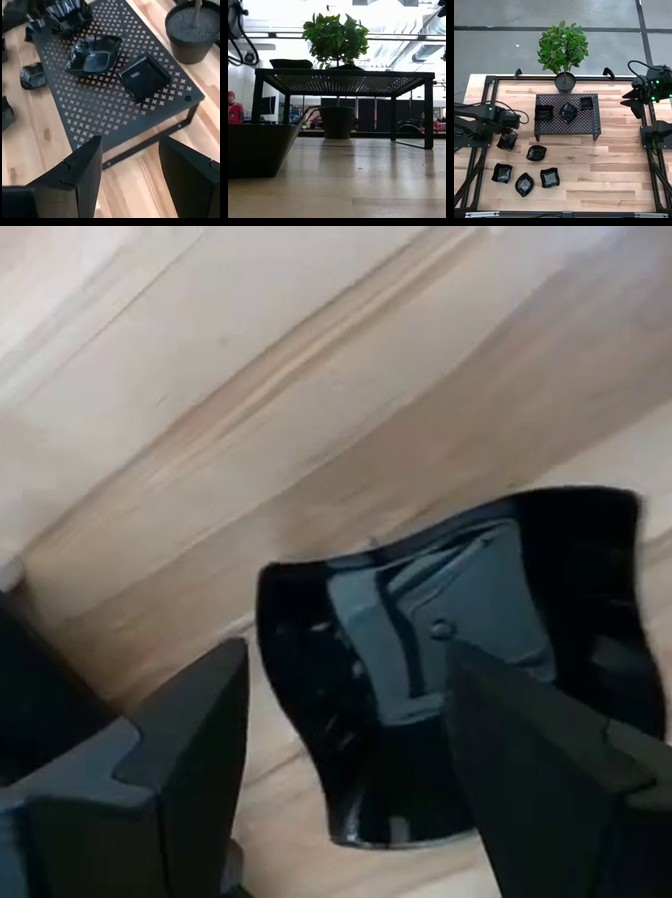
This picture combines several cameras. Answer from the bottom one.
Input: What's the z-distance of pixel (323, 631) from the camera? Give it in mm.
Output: 161 millimetres
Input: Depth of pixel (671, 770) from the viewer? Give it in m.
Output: 0.066 metres
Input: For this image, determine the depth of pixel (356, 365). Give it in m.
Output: 0.155 metres
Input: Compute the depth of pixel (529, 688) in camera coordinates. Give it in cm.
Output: 8.7 centimetres
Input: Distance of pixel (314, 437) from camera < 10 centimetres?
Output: nope
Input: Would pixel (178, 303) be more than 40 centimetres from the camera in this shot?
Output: nope
